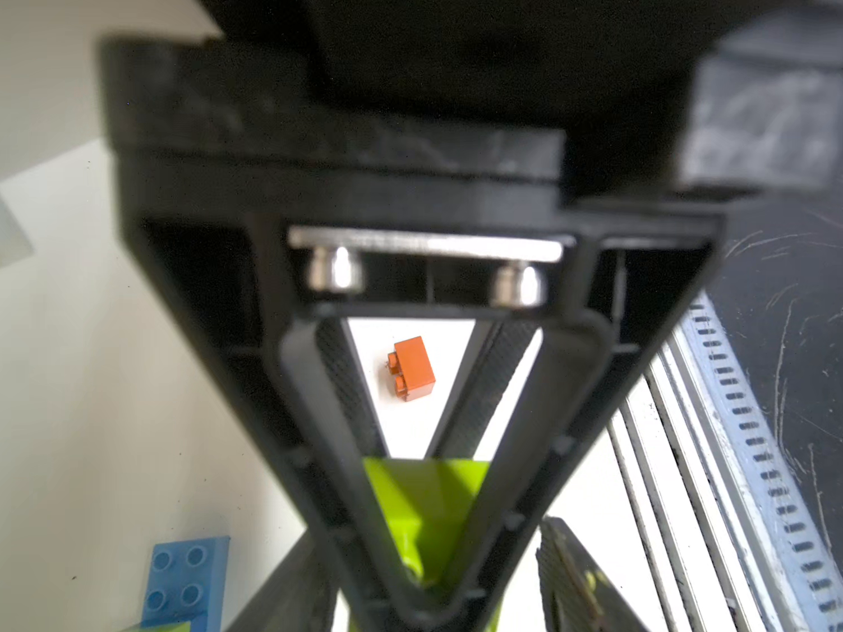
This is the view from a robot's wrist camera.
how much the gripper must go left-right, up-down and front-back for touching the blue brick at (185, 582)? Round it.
13 centimeters left, then 11 centimeters down, then 5 centimeters forward
